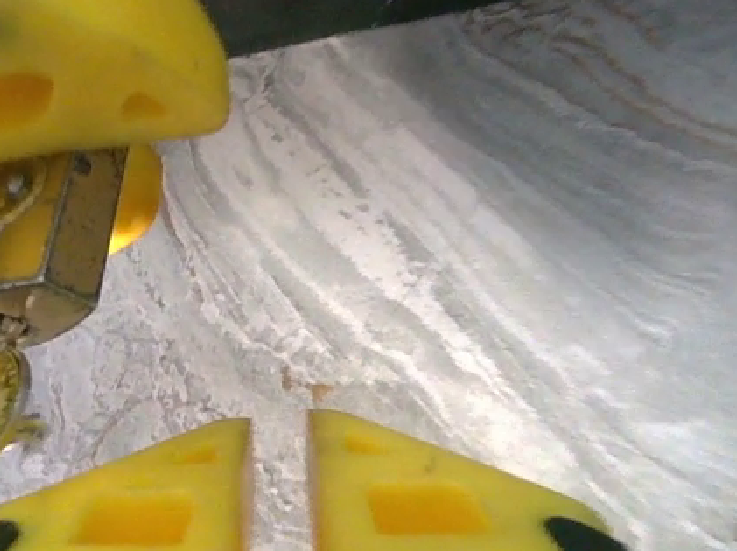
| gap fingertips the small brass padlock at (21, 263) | 1.8 in |
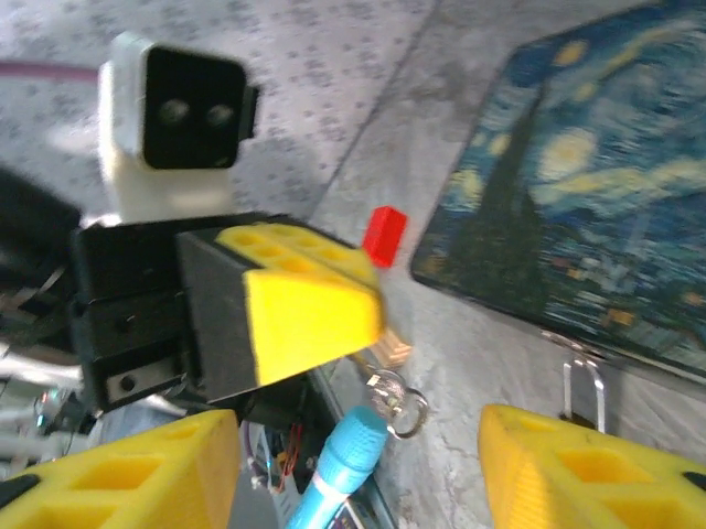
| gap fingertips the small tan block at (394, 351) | 11.5 in |
